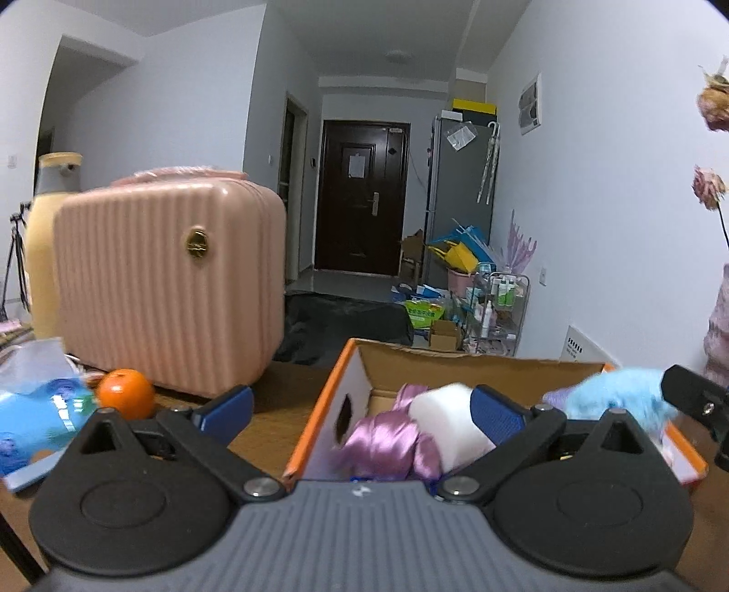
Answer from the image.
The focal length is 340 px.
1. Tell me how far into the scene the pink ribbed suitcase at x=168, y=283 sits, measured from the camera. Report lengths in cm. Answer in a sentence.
It's roughly 29.6cm from the lens.
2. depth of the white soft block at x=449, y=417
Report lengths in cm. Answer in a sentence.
That's 20.9cm.
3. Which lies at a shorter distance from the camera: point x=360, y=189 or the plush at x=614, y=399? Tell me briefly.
The plush at x=614, y=399, by the look of it.
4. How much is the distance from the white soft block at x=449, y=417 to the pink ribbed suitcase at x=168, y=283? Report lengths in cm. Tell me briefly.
About 27.8cm.
